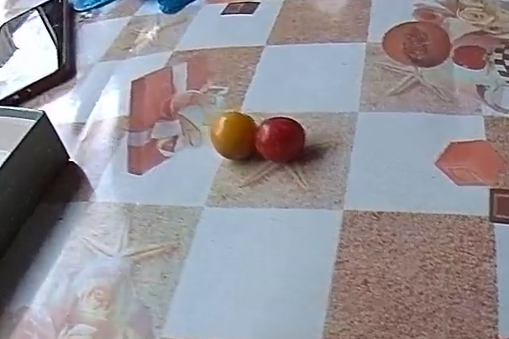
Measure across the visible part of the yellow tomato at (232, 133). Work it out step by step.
Real size ≈ 2.4 cm
Edges: (231, 160), (234, 109)
Size in pixels = √((234 - 231)² + (160 - 109)²) = 51 px
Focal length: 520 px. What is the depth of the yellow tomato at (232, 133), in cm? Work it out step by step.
Distance = focal length · real size / size in pixels = 520 · 2.4 / 51 = 24.5 cm
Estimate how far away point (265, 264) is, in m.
0.207
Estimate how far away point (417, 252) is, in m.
0.200
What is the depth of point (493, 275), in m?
0.189
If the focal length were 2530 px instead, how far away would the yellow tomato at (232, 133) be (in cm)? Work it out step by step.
Distance = focal length · real size / size in pixels = 2530 · 2.4 / 51 = 119.1 cm
